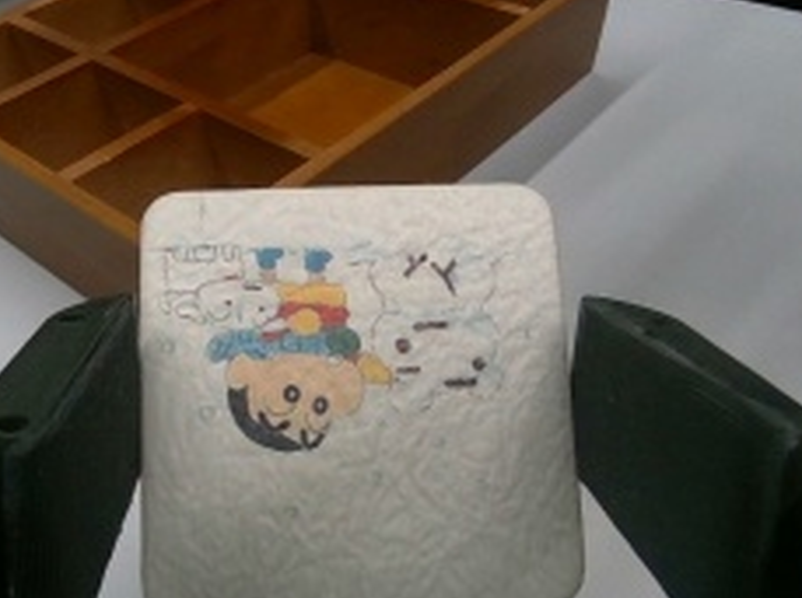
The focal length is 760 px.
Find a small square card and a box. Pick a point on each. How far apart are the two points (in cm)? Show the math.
Small square card: pixel (362, 466), depth ≈ 9.2 cm
Box: pixel (110, 78), depth ≈ 30.0 cm
Offset in the image plane ≈ 14.8 cm
Depth offset = 30.0 − 9.2 = 20.8 cm
Distance = √(offset in the image plane² + depth offset²) = √(14.8² + 20.8²) = 25.5 cm
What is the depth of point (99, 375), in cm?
7.9
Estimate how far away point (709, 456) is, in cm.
7.3
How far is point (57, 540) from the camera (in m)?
0.07
